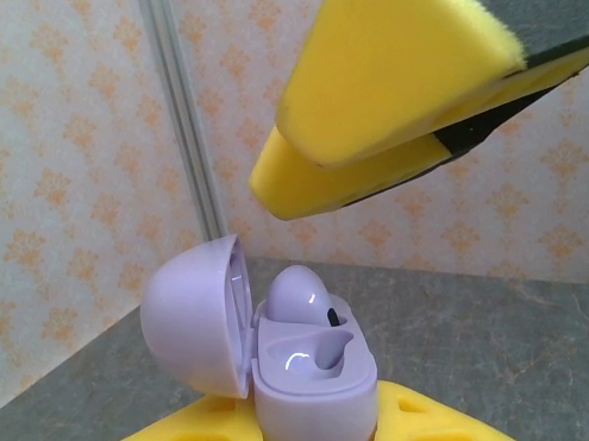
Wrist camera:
sensor-to-open case at pixel 312,397 distance ... 6.4 cm.
farther of the surface at 530,272 and the surface at 450,127 ... The surface at 530,272.
sensor-to-surface at 517,281 distance ... 64.6 cm.
point-to-point distance the surface at 446,155–the surface at 517,281 ... 57.7 cm.
the open case at pixel 312,397 / the surface at 519,303 distance ... 61.3 cm.
